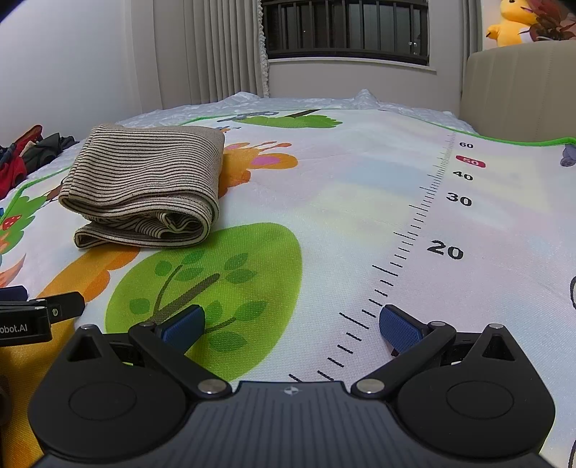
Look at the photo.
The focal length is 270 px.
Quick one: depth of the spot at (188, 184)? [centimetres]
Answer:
20.1
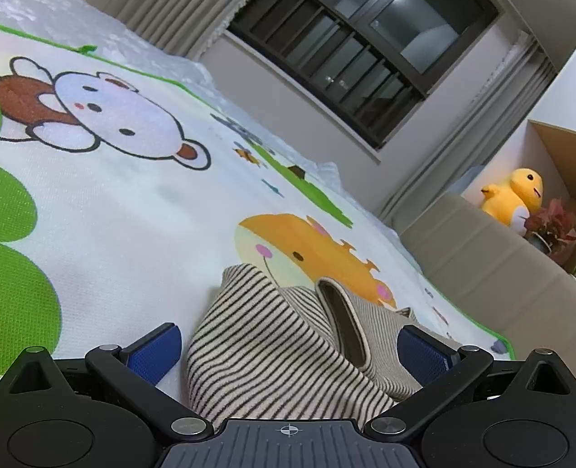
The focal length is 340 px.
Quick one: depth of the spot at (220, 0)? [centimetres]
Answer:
163.4
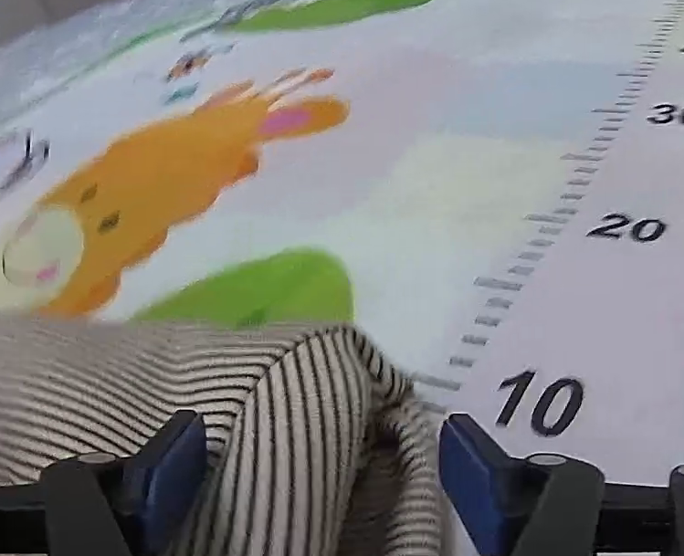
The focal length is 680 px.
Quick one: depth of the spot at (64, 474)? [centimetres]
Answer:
8.6
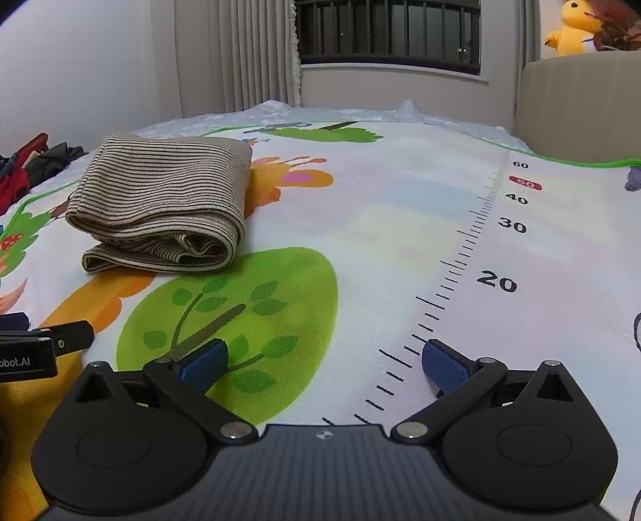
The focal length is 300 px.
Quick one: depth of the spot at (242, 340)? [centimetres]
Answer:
16.0
